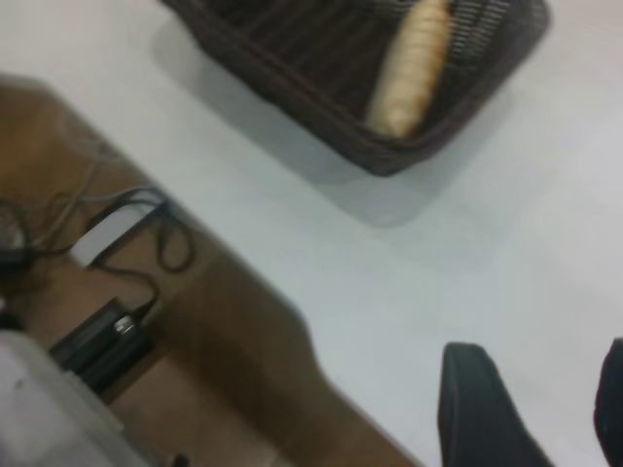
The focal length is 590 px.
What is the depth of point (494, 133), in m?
0.514
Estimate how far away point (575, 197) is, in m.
0.488
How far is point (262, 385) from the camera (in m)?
1.271
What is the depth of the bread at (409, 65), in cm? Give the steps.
True size ≈ 4.6 cm
Opposite edges: (386, 57), (439, 76)
Apparent size = √((439 − 386)² + (76 − 57)²) = 56 px
Depth = focal length × true size ÷ apparent size = 590 × 4.6 ÷ 56 = 48.5 cm
